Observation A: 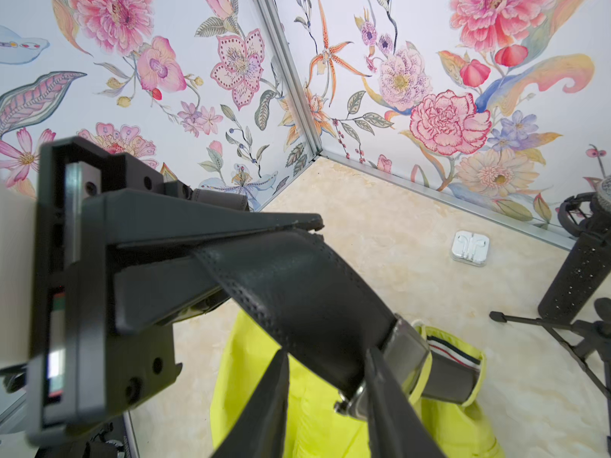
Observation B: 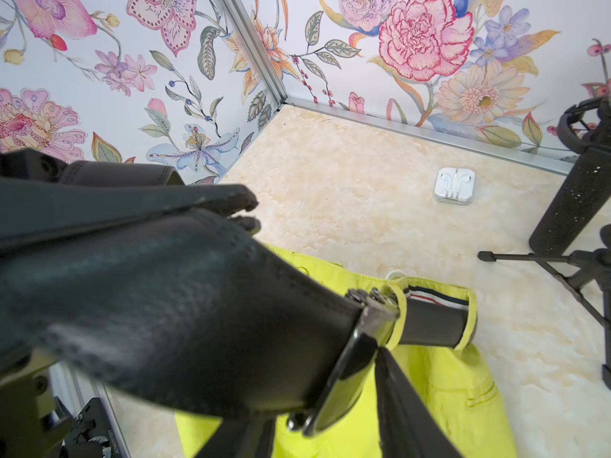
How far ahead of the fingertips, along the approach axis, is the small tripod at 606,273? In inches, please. 5.5 inches
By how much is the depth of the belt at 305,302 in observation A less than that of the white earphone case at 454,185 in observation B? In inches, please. 13.2 inches
